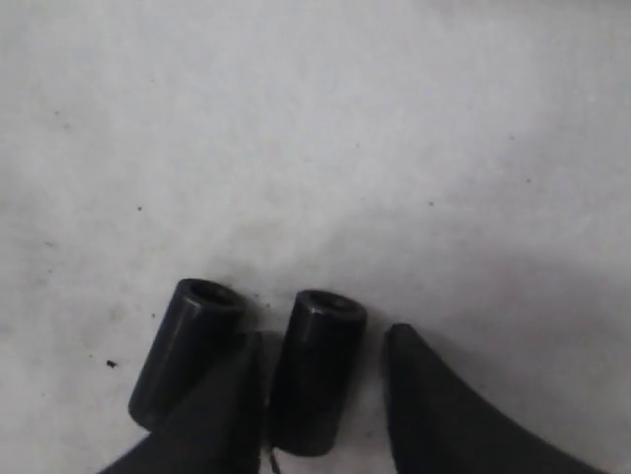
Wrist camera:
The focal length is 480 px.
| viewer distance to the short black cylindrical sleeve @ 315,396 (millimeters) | 114 |
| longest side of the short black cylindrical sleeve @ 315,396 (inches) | 1.5 |
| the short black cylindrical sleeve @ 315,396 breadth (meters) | 0.018 |
